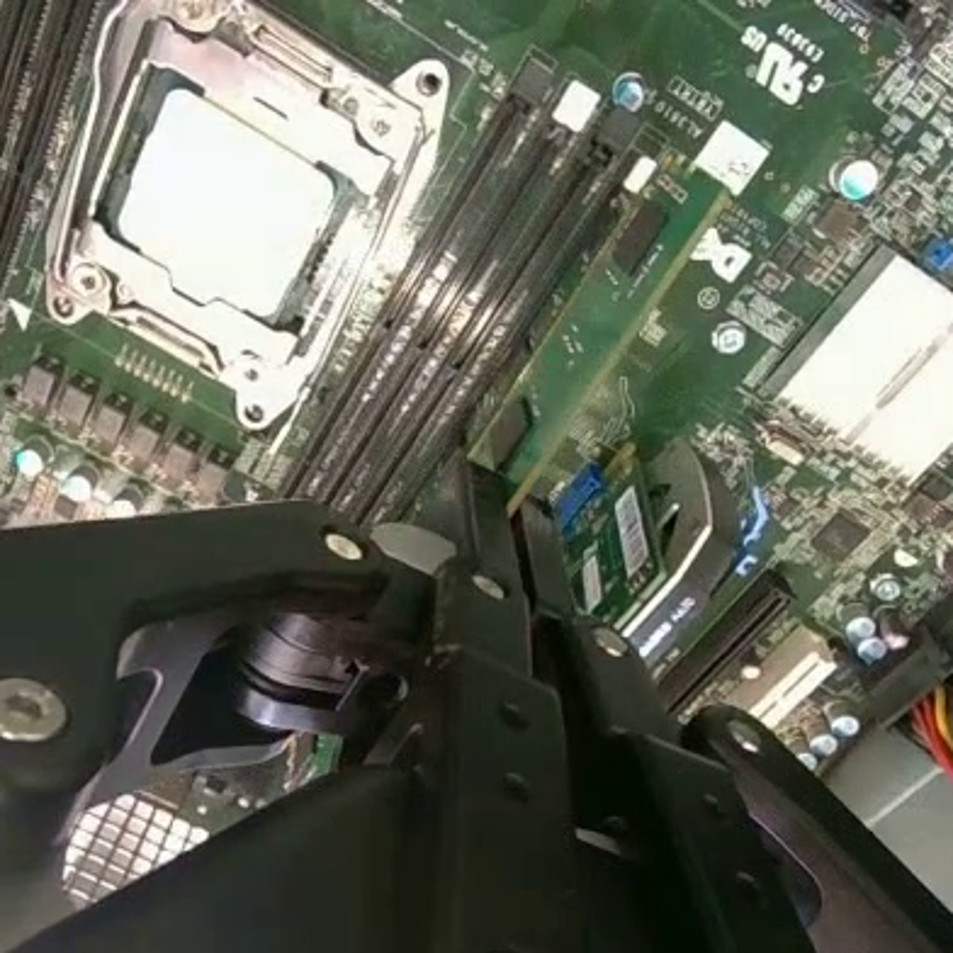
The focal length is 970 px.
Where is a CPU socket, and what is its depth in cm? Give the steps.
Position in the image: (244, 176)
Endpoints: (68, 157), (397, 261)
Apparent span = √((397 - 68)² + (261 - 157)²) = 345 px
Physical span ≈ 8.2 cm
Depth = focal length · physical span / apparent span = 970 · 8.2 / 345 = 23.1 cm
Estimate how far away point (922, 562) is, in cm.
26.5
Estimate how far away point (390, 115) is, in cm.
21.5
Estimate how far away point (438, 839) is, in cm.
7.6
